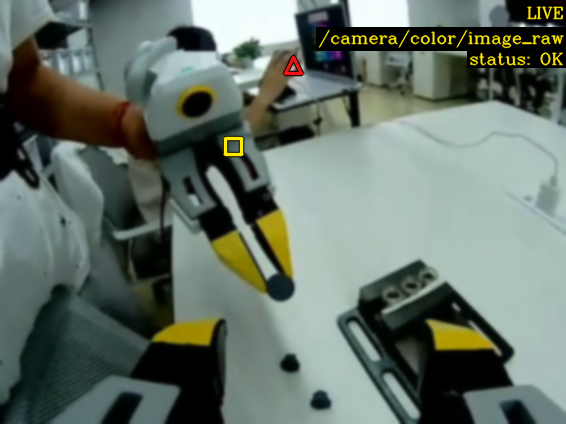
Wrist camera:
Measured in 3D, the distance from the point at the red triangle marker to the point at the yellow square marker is 0.6 metres.
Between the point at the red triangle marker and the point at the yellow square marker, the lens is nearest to the point at the yellow square marker.
